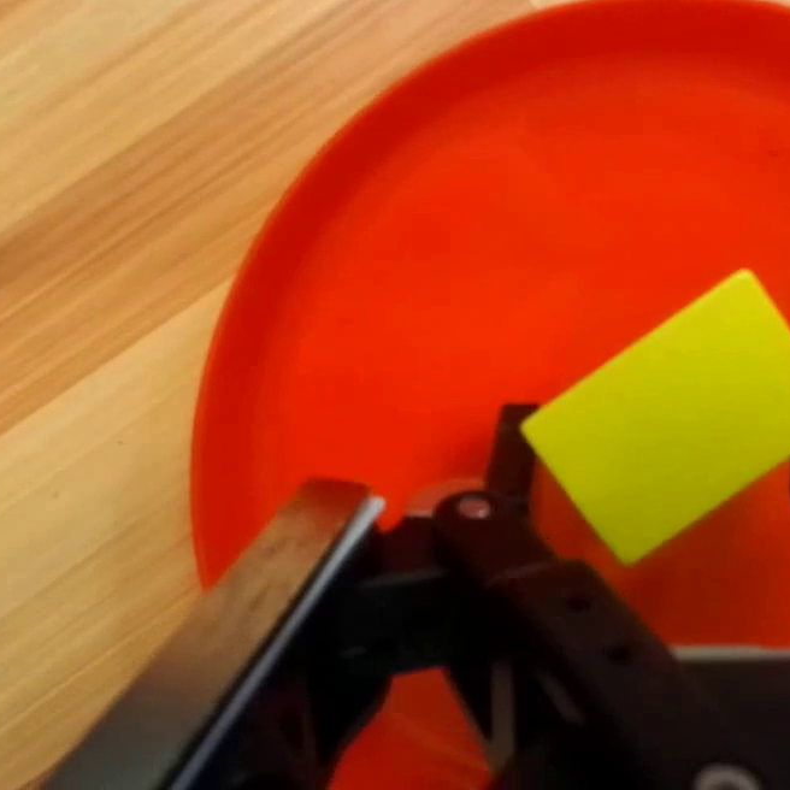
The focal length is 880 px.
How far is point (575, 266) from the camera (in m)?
0.184
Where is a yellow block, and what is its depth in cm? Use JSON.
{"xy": [706, 402], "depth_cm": 15.0}
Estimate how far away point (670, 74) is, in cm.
18.0
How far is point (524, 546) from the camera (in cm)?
11.4
